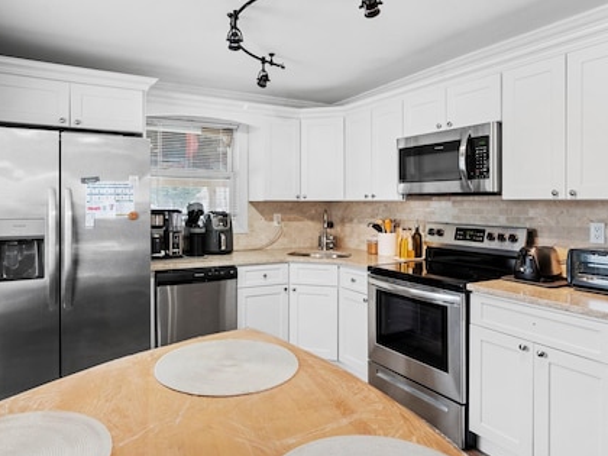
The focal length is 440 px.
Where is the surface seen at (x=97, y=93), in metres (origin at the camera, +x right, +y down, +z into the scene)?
(-1.43, -0.93, 2.90)

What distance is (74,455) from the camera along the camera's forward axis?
782 mm

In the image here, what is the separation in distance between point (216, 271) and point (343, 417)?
8.15 ft

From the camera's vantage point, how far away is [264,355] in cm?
131

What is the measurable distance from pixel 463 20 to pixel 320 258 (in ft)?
6.67

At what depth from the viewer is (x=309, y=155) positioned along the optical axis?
4.12 m

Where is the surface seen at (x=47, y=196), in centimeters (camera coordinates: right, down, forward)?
(-153, -19, 252)

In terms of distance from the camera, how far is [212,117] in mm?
3809

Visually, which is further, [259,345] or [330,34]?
[330,34]

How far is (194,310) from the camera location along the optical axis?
10.7 ft

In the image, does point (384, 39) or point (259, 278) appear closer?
point (384, 39)

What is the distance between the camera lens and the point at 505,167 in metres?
2.74

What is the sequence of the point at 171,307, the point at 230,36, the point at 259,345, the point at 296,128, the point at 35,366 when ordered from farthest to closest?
the point at 296,128 > the point at 171,307 > the point at 35,366 > the point at 230,36 > the point at 259,345

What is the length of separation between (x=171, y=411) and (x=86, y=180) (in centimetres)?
211

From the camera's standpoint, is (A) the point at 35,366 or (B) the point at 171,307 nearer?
(A) the point at 35,366

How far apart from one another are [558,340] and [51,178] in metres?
2.83

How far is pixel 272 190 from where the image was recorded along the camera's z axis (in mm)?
4076

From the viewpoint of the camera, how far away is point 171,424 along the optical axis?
0.92 m

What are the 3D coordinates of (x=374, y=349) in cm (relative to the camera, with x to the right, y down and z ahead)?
(49, 86, 326)

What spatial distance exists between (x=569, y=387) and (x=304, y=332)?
77.3 inches

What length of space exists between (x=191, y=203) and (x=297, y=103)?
1.47m

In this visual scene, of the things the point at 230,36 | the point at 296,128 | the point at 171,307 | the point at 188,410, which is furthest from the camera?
the point at 296,128

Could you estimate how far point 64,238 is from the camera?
8.46ft
